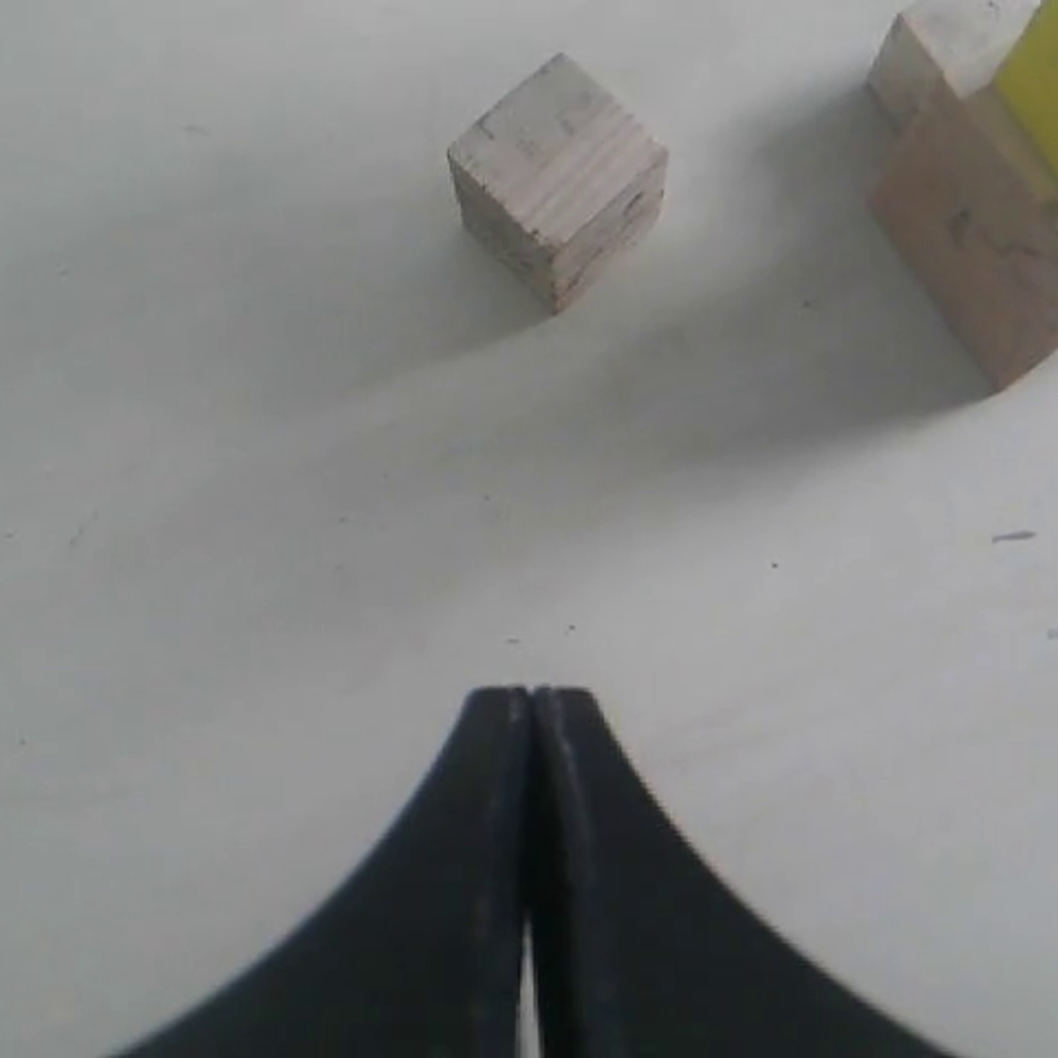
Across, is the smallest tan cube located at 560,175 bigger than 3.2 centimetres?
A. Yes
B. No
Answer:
A
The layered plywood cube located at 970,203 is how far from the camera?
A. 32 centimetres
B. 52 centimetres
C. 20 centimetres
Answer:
A
